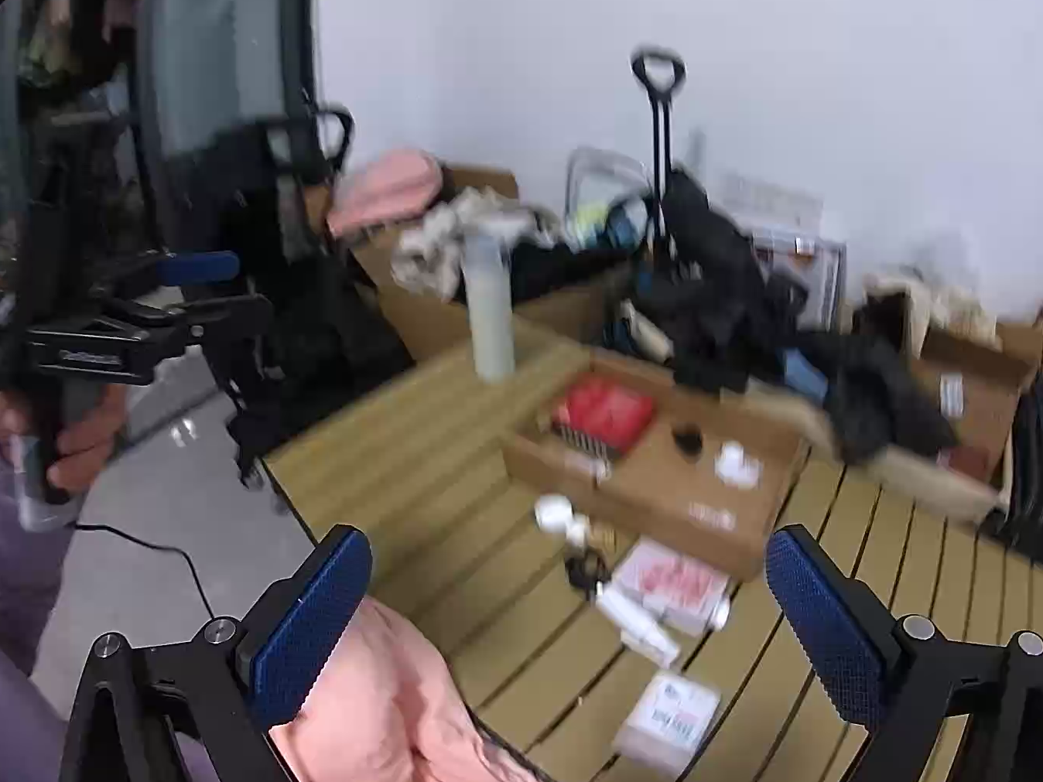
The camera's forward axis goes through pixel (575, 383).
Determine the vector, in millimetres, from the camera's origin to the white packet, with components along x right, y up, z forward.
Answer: 78, -261, 304
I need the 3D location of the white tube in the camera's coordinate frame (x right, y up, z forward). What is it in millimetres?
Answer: 67, -212, 399
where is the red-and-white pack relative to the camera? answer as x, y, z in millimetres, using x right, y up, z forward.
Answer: 106, -190, 437
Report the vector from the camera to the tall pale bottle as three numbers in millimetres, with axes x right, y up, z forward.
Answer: -109, 117, 661
